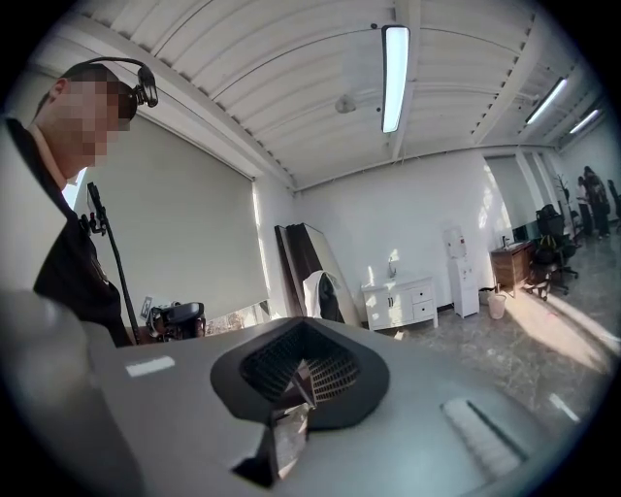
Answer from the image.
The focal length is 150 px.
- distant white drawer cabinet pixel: column 400, row 301
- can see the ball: False
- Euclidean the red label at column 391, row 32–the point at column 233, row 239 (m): Not in this picture
